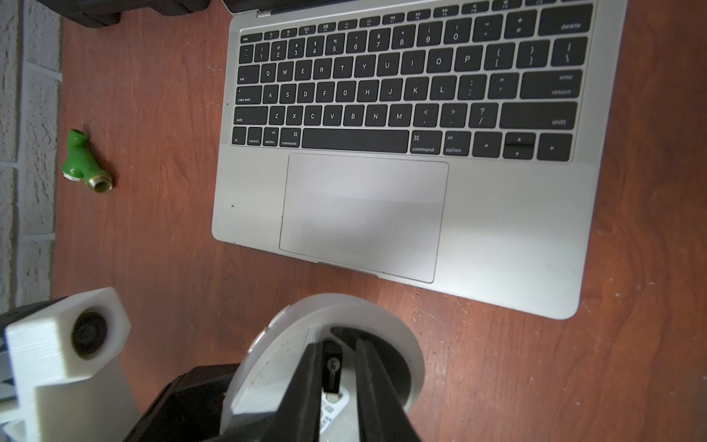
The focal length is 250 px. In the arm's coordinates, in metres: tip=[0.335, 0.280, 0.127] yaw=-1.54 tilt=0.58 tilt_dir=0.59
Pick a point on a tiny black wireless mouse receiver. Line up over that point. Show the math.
Tiny black wireless mouse receiver: pixel (331, 367)
Where the gripper would land: (342, 358)
Gap right in the image ≈ -0.001 m
Gap up in the image ≈ 0.002 m
Image right, in the arm's axes = (cos(yaw), sin(yaw)) = (cos(-1.54), sin(-1.54)) = (0.031, -1.000)
Image up, in the arm's axes = (-sin(yaw), cos(yaw)) = (1.000, 0.031)
Move = gap right · image right + gap up · image up = -0.001 · (0.031, -1.000) + 0.002 · (1.000, 0.031) = (0.002, 0.001) m
Target = tip + move = (0.335, 0.280) + (0.002, 0.001) = (0.337, 0.281) m
Length of the move = √(0.002² + 0.001²) = 0.002 m
Lined up already (within 0.02 m)? 0.002 < 0.02, so yes
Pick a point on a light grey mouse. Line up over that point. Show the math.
Light grey mouse: pixel (382, 318)
Where the gripper would land: (342, 358)
Gap right in the image ≈ 0.014 m
Gap up in the image ≈ 0.016 m
Image right, in the arm's axes = (cos(yaw), sin(yaw)) = (cos(-1.54), sin(-1.54)) = (0.031, -1.000)
Image up, in the arm's axes = (-sin(yaw), cos(yaw)) = (1.000, 0.031)
Move = gap right · image right + gap up · image up = 0.014 · (0.031, -1.000) + 0.016 · (1.000, 0.031) = (0.016, -0.014) m
Target = tip + move = (0.335, 0.280) + (0.016, -0.014) = (0.351, 0.266) m
Length of the move = √(0.016² + (-0.014)²) = 0.021 m
Lined up already (within 0.02 m)? 0.021 ≥ 0.02, so no
